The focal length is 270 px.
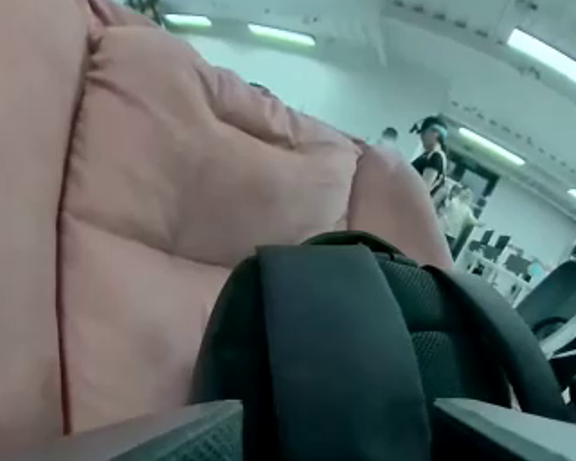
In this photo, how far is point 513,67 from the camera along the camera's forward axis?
1943 millimetres

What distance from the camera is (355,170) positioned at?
42.3 centimetres

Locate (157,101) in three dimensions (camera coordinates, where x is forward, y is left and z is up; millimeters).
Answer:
(223, 113, 110)

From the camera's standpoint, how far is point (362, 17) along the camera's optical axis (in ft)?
8.761

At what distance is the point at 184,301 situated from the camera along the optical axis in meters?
0.240

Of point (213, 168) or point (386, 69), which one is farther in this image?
point (386, 69)

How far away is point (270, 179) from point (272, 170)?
0.033ft

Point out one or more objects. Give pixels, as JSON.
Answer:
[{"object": "black shoulder strap", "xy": [337, 424]}]

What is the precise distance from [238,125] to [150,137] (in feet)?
0.293

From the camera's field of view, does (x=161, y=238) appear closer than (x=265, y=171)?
Yes

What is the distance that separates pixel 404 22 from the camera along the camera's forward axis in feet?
7.947

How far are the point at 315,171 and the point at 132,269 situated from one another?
225 millimetres

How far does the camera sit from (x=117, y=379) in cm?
17.1

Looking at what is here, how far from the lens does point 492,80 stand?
2.603 metres

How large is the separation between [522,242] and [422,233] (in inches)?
196.03

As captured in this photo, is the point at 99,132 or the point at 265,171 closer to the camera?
the point at 99,132

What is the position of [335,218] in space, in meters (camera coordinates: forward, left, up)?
(0.370, -0.065, 0.017)

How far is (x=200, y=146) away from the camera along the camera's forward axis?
246mm
